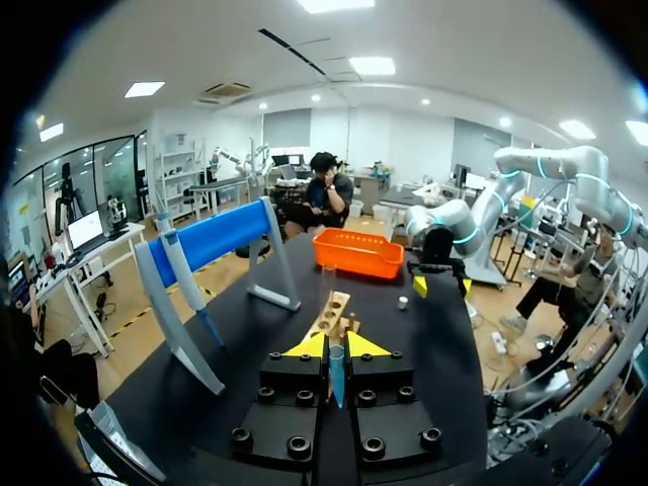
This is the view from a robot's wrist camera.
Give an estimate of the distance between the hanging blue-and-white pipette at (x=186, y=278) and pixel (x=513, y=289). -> 2.90 meters.
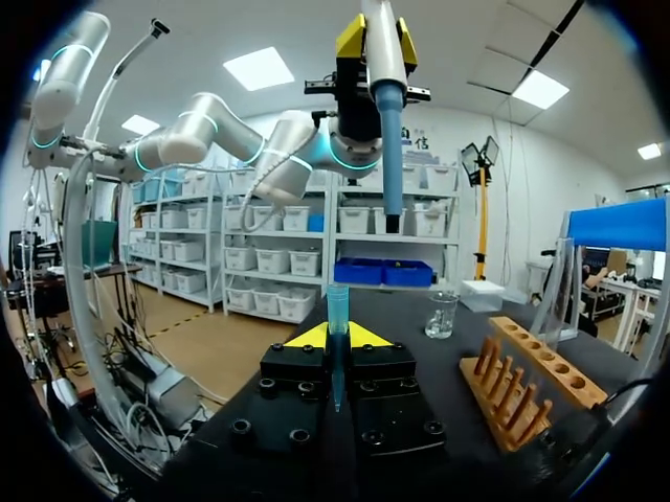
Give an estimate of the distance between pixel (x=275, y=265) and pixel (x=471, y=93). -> 2.88 meters.
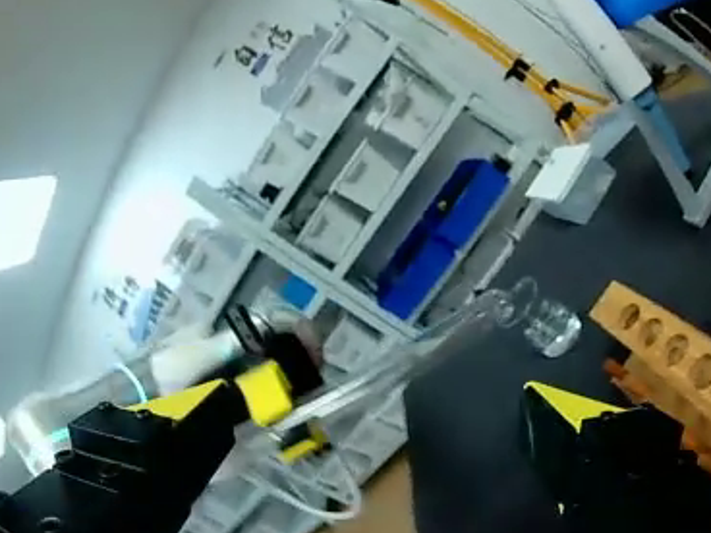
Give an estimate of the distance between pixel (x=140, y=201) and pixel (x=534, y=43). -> 2.77 meters.
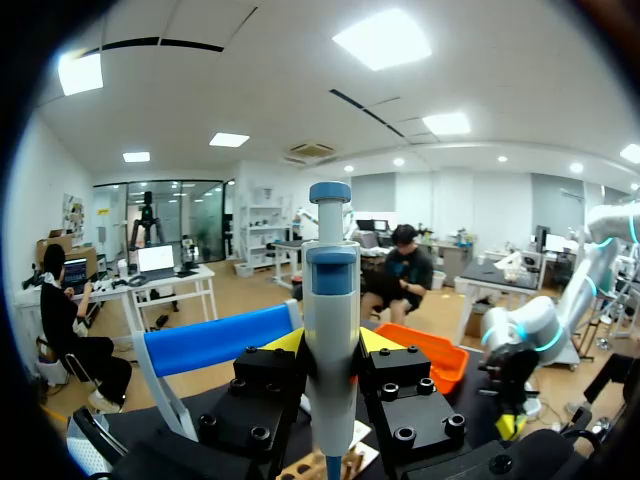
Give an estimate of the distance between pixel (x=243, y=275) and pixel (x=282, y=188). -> 2.35 meters.
